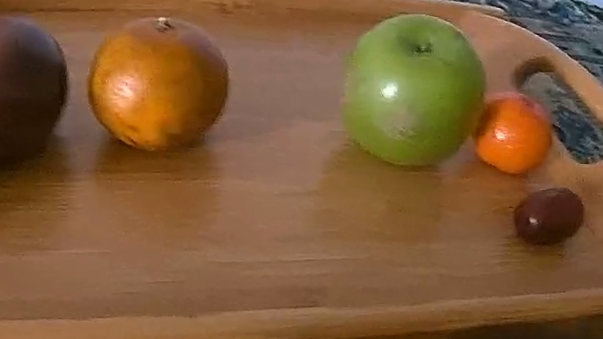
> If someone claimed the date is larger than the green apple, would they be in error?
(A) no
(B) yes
B
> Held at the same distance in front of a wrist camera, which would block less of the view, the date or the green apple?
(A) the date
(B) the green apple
A
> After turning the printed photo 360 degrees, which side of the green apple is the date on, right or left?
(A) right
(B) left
A
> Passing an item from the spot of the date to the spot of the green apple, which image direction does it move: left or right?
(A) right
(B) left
B
